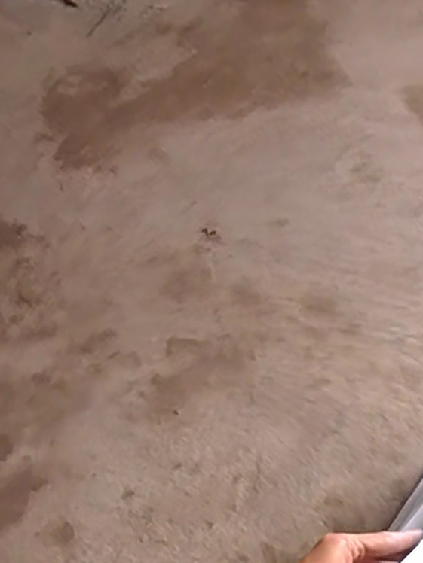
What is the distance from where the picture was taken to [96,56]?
1314 mm

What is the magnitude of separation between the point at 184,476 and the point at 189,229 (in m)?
0.41

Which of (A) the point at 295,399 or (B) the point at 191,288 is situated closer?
(A) the point at 295,399

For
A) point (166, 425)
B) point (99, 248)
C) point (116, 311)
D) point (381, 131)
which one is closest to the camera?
point (166, 425)

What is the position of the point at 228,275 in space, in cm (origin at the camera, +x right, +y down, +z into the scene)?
(2.5, -0.4, 93.0)

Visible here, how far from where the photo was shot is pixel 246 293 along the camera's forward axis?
2.982 feet

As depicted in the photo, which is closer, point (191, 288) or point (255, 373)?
point (255, 373)

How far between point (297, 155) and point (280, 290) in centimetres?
31.0

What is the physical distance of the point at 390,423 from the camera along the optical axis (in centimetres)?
77.4

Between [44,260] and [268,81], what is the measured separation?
60.5cm

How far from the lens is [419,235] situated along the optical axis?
999 mm

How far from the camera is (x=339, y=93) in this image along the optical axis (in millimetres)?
1245

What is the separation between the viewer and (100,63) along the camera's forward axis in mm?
1304

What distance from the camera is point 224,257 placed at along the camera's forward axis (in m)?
0.95

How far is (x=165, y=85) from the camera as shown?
1240 mm

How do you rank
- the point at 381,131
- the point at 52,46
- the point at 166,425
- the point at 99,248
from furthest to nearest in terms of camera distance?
the point at 52,46 > the point at 381,131 > the point at 99,248 > the point at 166,425

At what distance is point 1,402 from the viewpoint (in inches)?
30.21

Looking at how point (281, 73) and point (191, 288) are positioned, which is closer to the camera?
point (191, 288)

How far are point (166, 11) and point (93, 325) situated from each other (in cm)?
85.0

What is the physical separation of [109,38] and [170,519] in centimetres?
104.8

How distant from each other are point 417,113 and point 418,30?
30.6cm

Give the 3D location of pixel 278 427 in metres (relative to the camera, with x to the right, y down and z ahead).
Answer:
(0.086, 0.191, 0.763)

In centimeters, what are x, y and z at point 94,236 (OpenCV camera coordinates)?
(-18.7, -6.7, 97.8)
